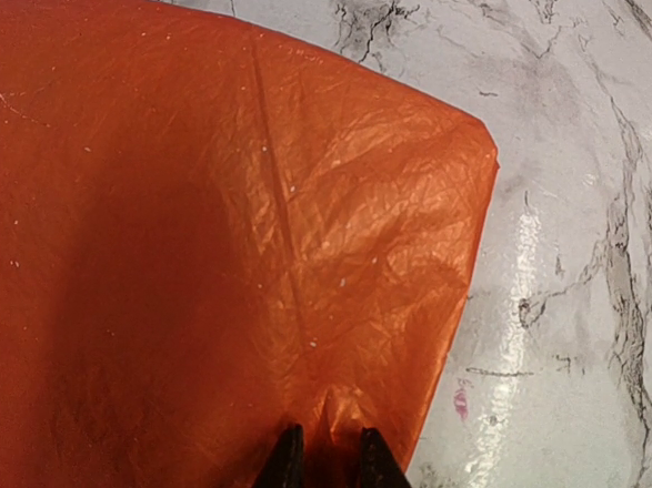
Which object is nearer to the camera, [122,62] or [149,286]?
[149,286]

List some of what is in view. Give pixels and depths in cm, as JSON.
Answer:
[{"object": "table", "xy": [588, 254], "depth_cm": 10.8}]

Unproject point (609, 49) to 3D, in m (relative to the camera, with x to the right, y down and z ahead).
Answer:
(0.149, -0.104, 0.140)

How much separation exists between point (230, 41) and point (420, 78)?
7.8cm

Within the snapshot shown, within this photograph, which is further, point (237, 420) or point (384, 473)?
point (237, 420)

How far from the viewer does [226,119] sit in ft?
0.402

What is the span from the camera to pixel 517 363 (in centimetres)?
9.9

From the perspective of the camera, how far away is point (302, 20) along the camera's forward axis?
5.72 inches

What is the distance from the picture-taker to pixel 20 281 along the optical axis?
10.8cm

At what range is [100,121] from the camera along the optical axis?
12.8 centimetres

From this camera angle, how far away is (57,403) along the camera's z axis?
0.316 feet

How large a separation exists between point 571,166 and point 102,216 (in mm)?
172

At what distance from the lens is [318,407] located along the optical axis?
0.095 meters

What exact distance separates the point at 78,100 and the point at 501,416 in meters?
0.200

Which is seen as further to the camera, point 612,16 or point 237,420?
point 612,16

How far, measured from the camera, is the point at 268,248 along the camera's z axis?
4.24 inches

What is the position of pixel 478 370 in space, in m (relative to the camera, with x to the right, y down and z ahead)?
(0.044, 0.037, 0.099)

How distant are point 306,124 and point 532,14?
5.49 inches
